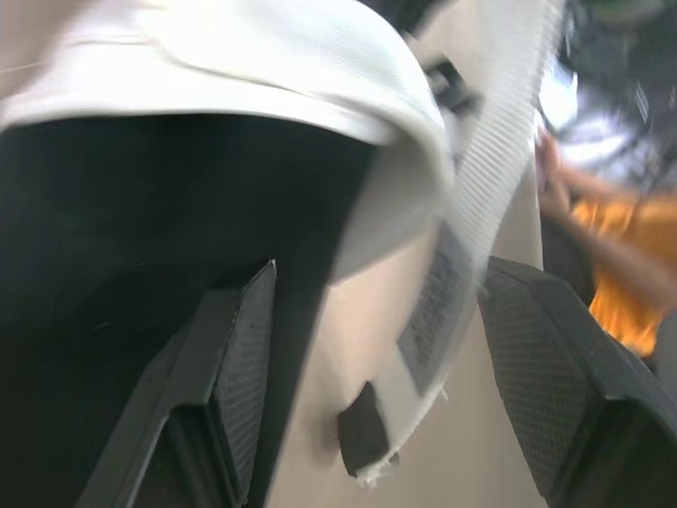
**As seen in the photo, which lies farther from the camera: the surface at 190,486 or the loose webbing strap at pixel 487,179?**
The loose webbing strap at pixel 487,179.

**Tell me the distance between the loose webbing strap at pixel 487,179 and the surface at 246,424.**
About 6.6 cm.

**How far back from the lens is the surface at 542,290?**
About 7.3 cm.

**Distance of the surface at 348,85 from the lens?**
About 9.0 cm.

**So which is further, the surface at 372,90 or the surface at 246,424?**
The surface at 372,90.

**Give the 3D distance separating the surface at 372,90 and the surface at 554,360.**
About 6.4 cm.

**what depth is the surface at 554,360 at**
About 6.6 cm.

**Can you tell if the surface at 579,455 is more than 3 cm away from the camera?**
Yes.

